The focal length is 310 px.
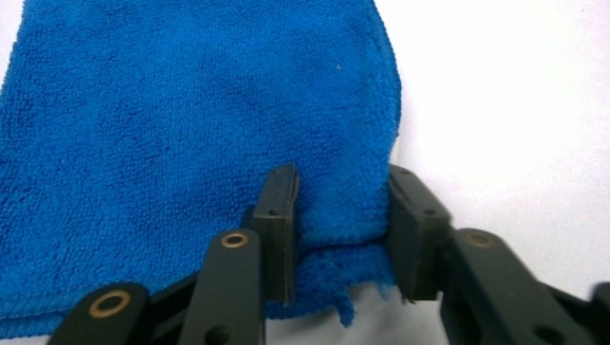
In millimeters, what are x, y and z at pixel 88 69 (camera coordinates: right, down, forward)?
(-81, -39, 116)

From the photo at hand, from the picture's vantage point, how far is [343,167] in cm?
9.4

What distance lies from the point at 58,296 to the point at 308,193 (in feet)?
0.239

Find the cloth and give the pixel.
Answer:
(180, 108)

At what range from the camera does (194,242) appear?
9.0cm

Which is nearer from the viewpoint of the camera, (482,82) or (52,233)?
(52,233)

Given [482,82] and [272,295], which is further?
[482,82]

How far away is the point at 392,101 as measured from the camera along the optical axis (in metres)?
0.098

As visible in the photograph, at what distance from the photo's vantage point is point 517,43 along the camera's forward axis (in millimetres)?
135

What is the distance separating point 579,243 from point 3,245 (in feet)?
0.586

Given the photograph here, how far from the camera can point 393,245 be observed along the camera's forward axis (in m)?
0.081

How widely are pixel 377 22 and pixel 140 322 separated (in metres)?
0.117

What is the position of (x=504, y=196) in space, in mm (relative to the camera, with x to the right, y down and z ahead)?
(72, 8, 112)

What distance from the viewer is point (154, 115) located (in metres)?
0.106

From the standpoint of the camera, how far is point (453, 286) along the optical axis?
0.216 ft

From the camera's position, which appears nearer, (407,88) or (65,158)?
(65,158)

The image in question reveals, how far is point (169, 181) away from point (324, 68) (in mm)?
65

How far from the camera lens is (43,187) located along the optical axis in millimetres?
96
